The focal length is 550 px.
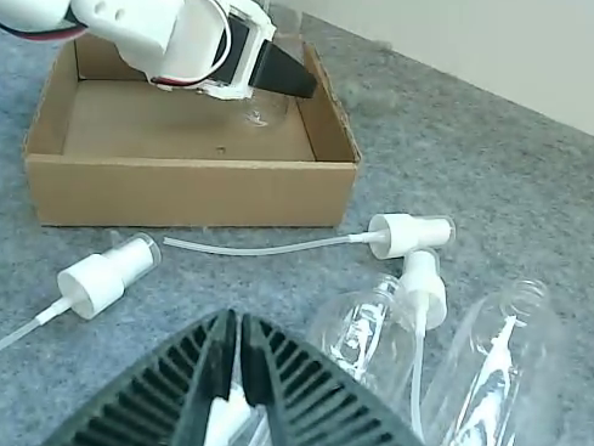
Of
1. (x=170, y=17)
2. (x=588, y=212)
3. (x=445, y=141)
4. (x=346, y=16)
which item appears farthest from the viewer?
(x=346, y=16)

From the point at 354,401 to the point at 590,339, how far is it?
0.213 m

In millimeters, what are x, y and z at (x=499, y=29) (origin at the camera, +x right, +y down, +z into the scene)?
(151, -144, 414)

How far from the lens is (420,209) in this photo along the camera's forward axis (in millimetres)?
317

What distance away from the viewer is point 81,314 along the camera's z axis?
0.740 feet

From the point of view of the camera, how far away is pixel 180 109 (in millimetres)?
352

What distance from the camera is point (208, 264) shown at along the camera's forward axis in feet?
0.856

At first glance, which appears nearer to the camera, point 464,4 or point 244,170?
point 244,170

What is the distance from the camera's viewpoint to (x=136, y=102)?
350 mm

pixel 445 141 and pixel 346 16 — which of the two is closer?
pixel 445 141

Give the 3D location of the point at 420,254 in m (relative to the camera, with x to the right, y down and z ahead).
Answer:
(0.061, 0.016, 0.272)

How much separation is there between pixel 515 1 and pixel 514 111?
0.255 feet

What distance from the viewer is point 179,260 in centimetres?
26.0

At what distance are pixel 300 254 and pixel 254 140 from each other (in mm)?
97

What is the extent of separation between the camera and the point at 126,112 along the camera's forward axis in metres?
0.340

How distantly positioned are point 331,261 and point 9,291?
0.147 m

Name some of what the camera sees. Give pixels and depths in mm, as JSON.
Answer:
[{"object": "pale wall", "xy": [508, 12], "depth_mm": 405}, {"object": "box", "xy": [193, 187], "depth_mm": 254}]

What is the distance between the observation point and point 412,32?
0.455 metres
